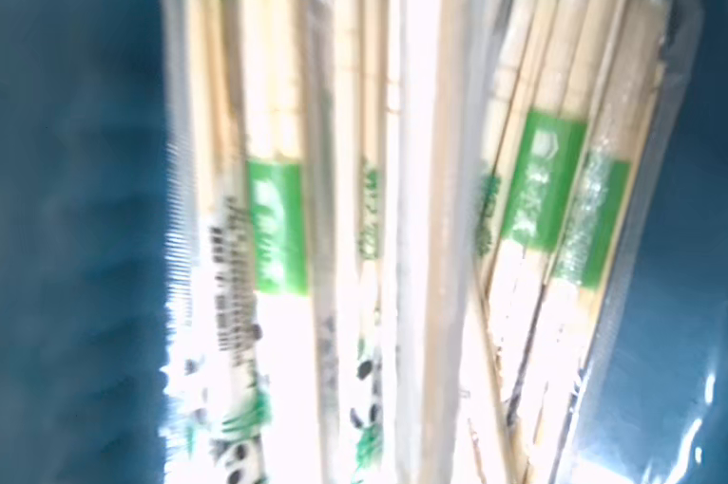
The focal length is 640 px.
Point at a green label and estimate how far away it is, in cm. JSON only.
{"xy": [552, 136], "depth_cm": 13.0}
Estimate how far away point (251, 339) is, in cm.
14.2
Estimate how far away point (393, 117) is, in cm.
12.2
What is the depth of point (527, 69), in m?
0.129
